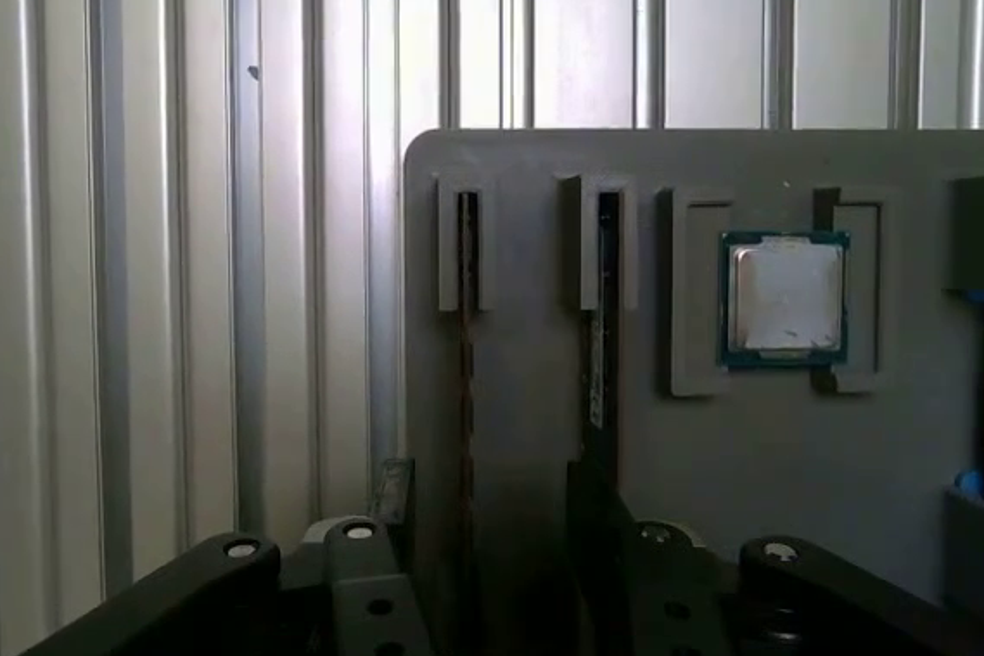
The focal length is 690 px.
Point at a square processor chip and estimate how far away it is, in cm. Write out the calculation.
Pixel: (782, 279)
Edges: (784, 234), (784, 366)
Size in the image = 366 - 234 = 132 px
Real size: about 3.6 cm
Distance = focal length * real size / size in the image = 690 * 3.6 / 132 = 18.8 cm
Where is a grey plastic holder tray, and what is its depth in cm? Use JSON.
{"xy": [841, 459], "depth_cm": 20.0}
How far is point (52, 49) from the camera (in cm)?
19.5
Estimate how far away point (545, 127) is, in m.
0.200
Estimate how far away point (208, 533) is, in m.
0.202
